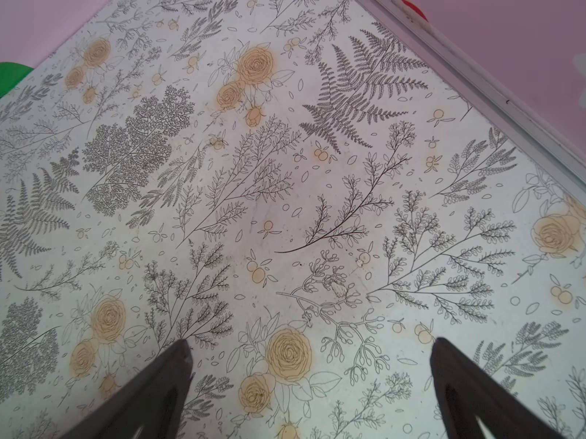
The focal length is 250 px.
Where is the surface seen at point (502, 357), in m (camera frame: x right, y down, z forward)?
(0.151, 0.093, 0.167)

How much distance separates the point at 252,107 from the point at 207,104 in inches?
2.05

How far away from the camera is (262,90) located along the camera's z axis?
258mm

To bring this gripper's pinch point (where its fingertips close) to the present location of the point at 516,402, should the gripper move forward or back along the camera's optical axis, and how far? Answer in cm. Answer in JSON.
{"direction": "back", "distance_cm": 3.4}

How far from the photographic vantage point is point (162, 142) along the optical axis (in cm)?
27.9

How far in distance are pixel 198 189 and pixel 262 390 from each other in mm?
181

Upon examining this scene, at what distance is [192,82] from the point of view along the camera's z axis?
0.929 feet

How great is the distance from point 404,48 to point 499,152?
12.4 cm

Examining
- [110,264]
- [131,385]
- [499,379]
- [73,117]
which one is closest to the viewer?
[131,385]

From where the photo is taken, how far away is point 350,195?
0.215 m

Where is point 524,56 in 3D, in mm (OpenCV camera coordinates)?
(206, -135, 200)

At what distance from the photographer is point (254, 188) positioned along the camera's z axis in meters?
0.241

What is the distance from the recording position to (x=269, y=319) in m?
0.216

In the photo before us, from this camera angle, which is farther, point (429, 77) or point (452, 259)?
point (429, 77)

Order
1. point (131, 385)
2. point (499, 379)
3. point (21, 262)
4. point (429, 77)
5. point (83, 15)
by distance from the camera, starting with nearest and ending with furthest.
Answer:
point (131, 385) → point (499, 379) → point (429, 77) → point (21, 262) → point (83, 15)

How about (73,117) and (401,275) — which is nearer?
(401,275)

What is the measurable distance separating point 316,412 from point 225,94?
292mm

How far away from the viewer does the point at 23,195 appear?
1.040 feet

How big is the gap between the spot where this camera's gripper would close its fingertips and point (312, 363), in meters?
0.121

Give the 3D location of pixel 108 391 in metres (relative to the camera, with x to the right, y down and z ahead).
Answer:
(-0.169, 0.148, 0.243)

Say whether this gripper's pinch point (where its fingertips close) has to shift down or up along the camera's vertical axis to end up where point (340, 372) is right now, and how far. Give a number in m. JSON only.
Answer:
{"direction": "down", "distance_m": 0.063}

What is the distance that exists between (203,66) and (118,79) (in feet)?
0.375

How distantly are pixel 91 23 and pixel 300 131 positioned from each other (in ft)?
1.109

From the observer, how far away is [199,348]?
0.748ft

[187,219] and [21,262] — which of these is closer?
[187,219]

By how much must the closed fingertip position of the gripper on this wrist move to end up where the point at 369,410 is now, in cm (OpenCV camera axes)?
(5.0, 8.6, 8.9)

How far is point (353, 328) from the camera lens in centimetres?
19.7
